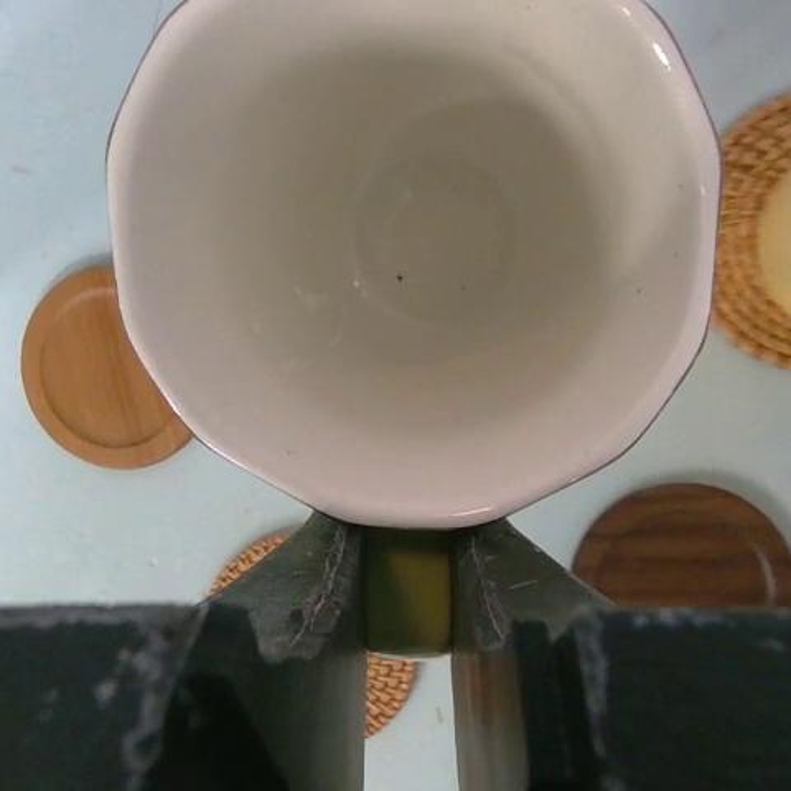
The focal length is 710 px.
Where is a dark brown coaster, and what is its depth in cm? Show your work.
Pixel: (683, 547)
Opposite edges: (580, 546), (786, 546)
Size in the image = 786 - 580 = 206 px
Physical size ≈ 8.0 cm
Depth = focal length × physical size / size in the image = 710 × 8.0 / 206 = 27.6 cm
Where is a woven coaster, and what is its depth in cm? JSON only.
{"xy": [780, 127], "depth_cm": 26.2}
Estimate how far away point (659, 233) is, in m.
0.096
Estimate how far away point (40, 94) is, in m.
0.308
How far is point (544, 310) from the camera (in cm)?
12.0
